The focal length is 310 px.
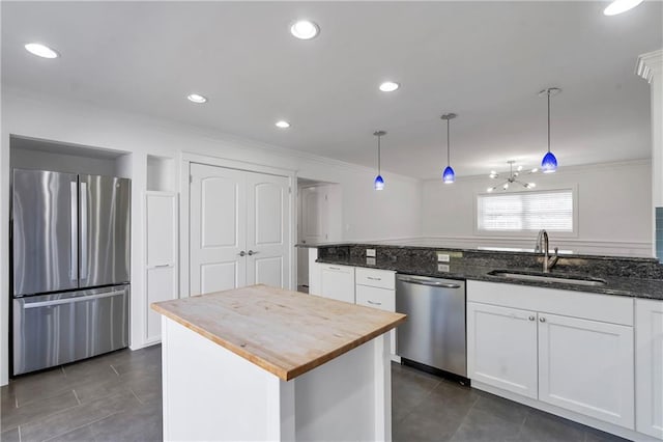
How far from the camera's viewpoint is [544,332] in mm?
2043

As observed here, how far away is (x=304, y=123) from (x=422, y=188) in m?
5.38

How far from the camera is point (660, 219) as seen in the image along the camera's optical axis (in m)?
2.05

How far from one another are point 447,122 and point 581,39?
156 centimetres

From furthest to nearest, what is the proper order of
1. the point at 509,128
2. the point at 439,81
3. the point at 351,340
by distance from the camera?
the point at 509,128
the point at 439,81
the point at 351,340

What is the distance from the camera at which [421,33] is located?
182cm

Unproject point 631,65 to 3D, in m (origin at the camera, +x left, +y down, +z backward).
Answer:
(-2.16, -1.11, -2.20)

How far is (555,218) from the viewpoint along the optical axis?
639 cm

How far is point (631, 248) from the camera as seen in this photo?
18.3 feet

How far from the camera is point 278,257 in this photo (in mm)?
4457

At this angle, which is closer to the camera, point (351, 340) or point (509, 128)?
point (351, 340)

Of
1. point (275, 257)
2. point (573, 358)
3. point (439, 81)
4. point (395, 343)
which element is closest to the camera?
point (573, 358)

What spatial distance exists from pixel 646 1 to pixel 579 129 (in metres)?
2.49

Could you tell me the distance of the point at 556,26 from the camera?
175 centimetres

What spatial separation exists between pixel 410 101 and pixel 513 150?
280 centimetres

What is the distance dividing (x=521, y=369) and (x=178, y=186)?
363cm

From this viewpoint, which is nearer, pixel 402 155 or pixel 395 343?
pixel 395 343

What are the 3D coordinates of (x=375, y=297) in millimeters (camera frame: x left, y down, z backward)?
(-430, 744, -2990)

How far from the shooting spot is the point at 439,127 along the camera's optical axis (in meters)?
3.57

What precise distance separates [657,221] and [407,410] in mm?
2126

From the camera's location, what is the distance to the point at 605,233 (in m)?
5.82

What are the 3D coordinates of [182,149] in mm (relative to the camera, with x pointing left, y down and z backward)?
(1701, -812, -3504)

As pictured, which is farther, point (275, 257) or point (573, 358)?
point (275, 257)
